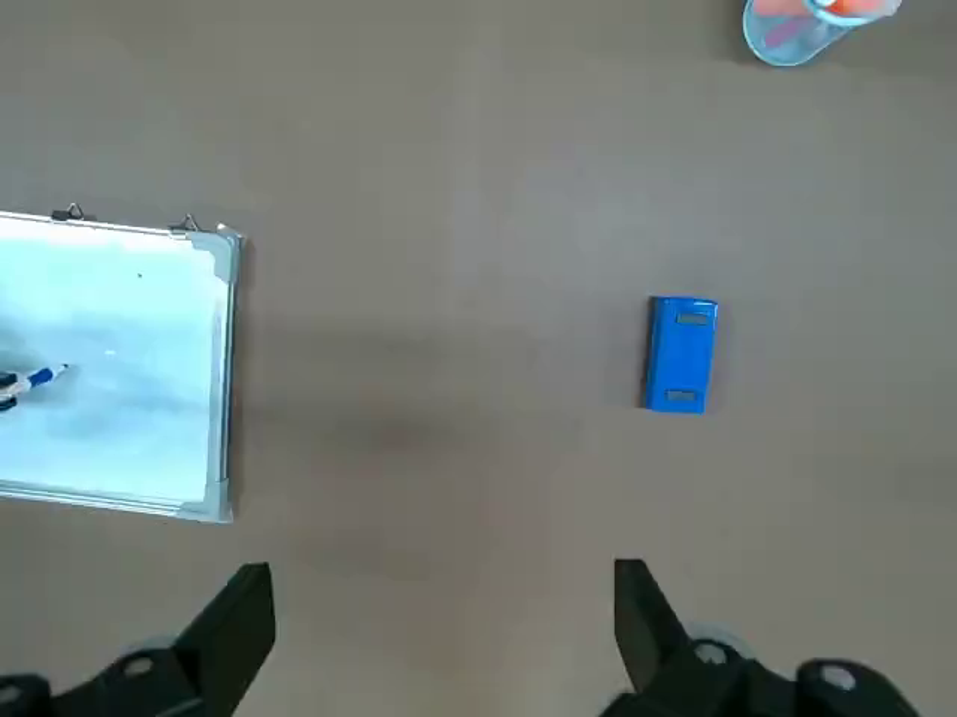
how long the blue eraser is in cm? 11.1
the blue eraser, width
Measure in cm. 6.1
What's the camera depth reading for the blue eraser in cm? 53.8
